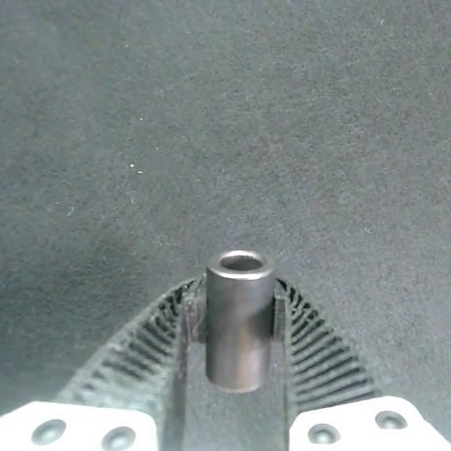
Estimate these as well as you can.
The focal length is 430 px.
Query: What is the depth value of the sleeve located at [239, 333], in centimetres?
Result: about 11.8 centimetres
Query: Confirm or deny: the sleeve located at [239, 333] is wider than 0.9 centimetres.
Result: yes
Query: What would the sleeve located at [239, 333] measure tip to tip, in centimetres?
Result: about 4.0 centimetres
